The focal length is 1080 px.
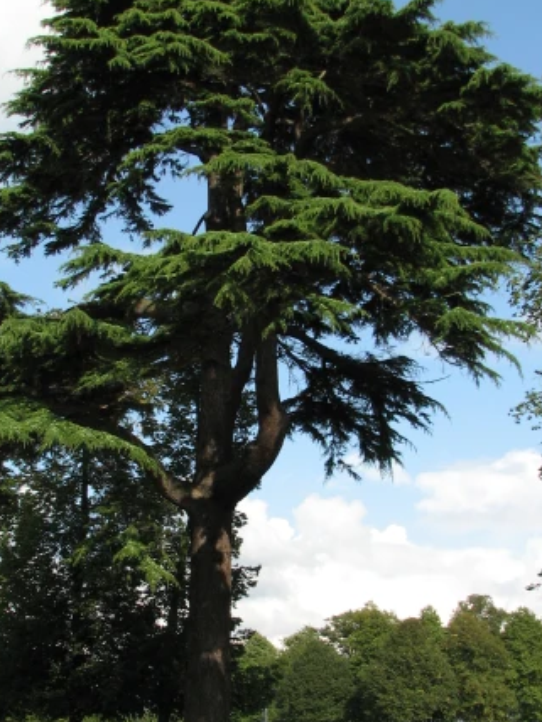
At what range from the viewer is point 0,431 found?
16403 mm

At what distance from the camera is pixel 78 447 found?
1746 centimetres

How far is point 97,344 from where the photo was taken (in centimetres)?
1890

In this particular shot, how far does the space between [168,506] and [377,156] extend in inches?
552

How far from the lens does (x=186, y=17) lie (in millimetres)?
19699

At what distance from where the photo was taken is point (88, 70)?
1987 cm

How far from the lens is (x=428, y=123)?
20458mm

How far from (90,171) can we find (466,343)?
339 inches

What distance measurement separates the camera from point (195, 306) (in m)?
18.5

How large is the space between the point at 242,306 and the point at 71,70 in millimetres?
6263

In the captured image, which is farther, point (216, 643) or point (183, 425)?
point (183, 425)

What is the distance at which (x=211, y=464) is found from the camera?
22.0 meters

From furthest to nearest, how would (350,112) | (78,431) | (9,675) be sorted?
1. (9,675)
2. (350,112)
3. (78,431)

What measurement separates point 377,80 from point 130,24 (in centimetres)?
455

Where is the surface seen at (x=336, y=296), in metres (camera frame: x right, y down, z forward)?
(1.22, -1.20, 20.29)

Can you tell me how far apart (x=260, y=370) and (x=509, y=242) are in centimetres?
544

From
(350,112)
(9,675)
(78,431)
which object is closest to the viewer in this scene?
(78,431)

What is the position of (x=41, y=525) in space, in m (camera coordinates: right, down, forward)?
(-7.91, 5.67, 36.82)

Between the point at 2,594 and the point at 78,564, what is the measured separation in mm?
4220

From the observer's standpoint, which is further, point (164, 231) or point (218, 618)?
point (218, 618)

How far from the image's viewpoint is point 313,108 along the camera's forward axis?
2110cm

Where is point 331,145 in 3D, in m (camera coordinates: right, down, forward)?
(1.20, -4.28, 21.96)
